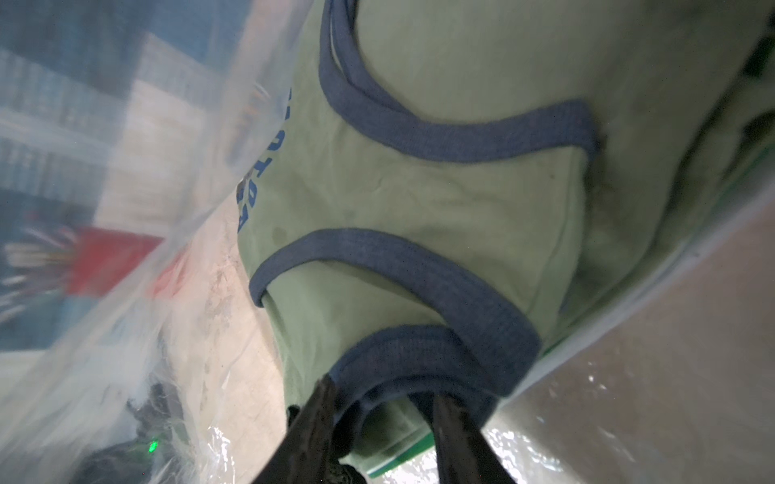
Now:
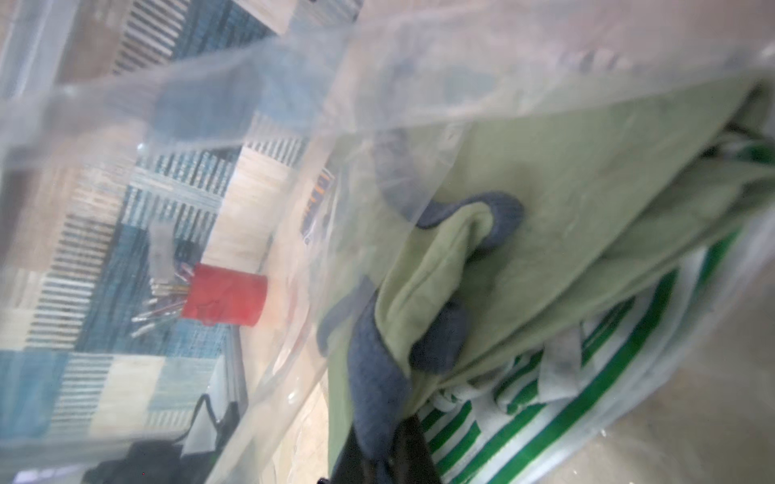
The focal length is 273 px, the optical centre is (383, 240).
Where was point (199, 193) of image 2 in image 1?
[76, 138]
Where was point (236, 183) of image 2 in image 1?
[134, 129]
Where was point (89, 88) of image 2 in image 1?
out of view
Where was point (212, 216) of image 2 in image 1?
[100, 171]
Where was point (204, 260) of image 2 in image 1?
[93, 224]
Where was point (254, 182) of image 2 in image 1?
[157, 128]
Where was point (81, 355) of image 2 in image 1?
out of view
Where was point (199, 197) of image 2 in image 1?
[76, 145]
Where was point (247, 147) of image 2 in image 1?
[142, 81]
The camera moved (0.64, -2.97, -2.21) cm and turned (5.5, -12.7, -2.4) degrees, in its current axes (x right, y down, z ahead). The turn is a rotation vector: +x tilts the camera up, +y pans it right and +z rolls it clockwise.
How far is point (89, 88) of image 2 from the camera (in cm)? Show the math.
In image 1: out of view, so can't triangulate
Estimated depth ≈ 42.8 cm
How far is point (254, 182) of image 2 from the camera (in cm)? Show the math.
In image 1: (157, 128)
Lens distortion: small, but non-square pixels can throw off triangulation
Estimated depth ≈ 59.1 cm
